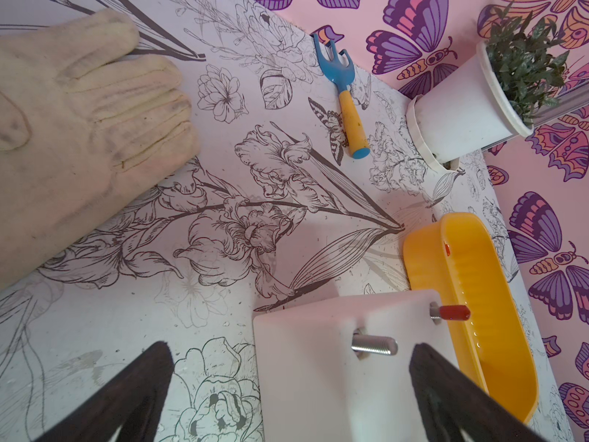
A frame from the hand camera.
Measured from the camera, point [122, 179] is 181 millimeters away.
The depth gap between point [21, 234] and the farther point [303, 200] is 140 millimeters.
Looking through the camera, point [117, 371] is about 159 millimeters away.
With point [348, 392] set to zero depth, point [86, 155] sits at 49 millimeters.
Point [138, 251] has a depth from the camera of 183 millimeters.
